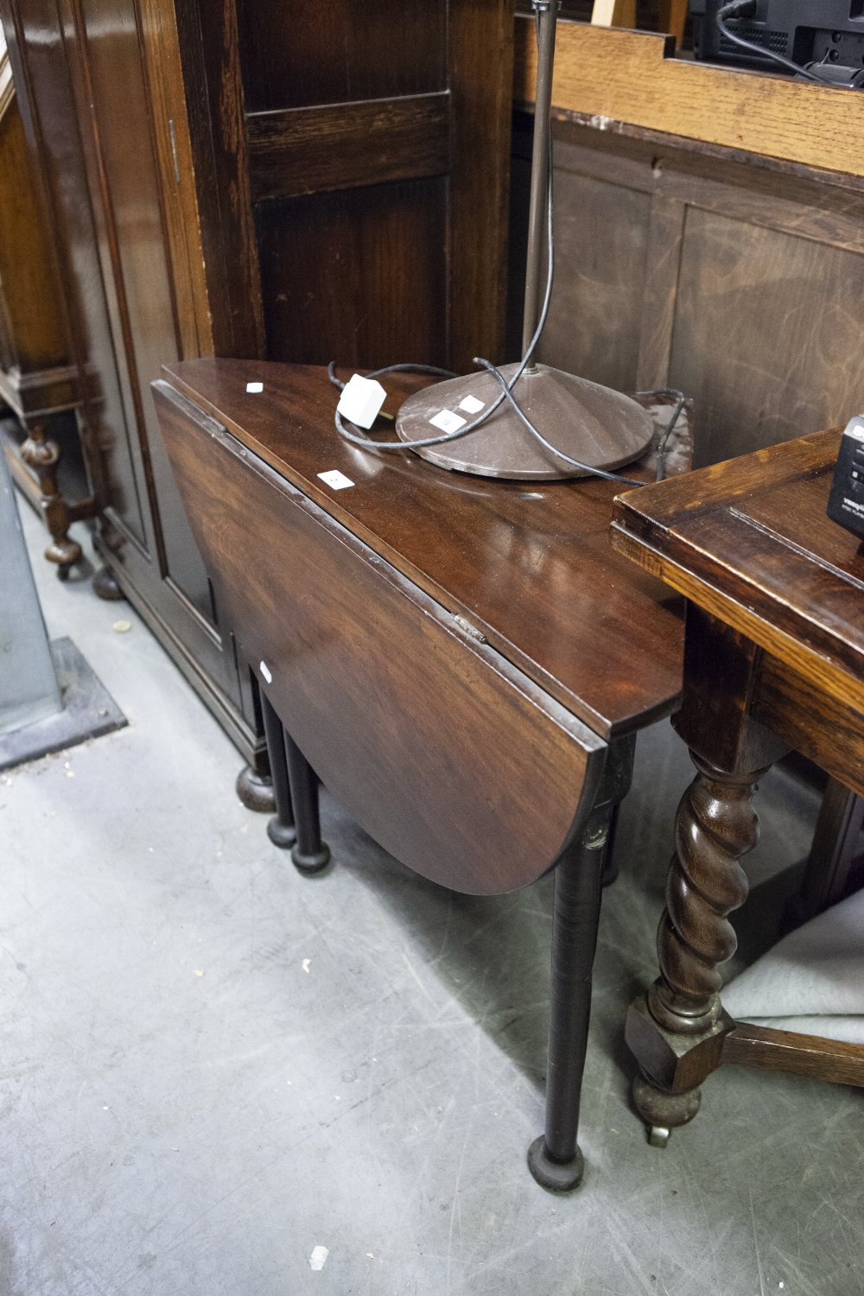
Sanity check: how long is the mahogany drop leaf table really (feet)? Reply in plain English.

Somewhere around 3.5 ft.

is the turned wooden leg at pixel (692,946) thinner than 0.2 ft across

Nope

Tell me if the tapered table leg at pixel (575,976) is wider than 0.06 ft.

Yep

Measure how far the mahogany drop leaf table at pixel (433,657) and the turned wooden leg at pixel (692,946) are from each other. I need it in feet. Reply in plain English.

They're about 1.8 ft apart.

